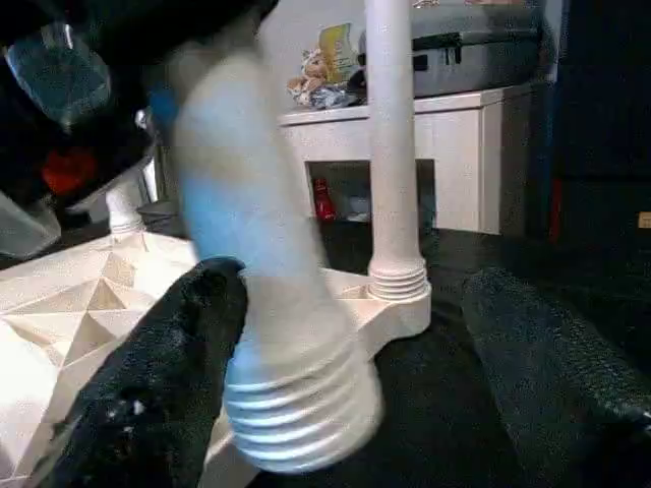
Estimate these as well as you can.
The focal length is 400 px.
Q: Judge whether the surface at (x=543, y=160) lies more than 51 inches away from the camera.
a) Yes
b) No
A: b
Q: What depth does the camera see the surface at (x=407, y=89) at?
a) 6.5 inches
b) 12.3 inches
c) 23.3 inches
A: b
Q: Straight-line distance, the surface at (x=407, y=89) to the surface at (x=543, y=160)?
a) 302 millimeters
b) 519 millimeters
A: b
